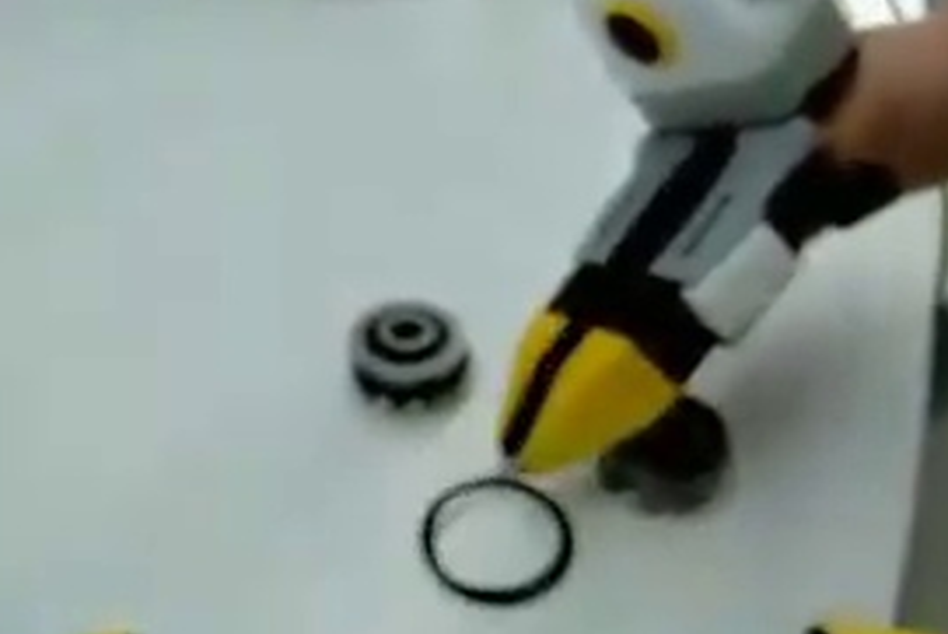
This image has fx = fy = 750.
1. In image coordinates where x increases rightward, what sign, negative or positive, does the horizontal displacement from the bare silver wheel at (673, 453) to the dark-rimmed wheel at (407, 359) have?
Negative
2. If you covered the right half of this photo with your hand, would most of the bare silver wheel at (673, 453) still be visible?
No
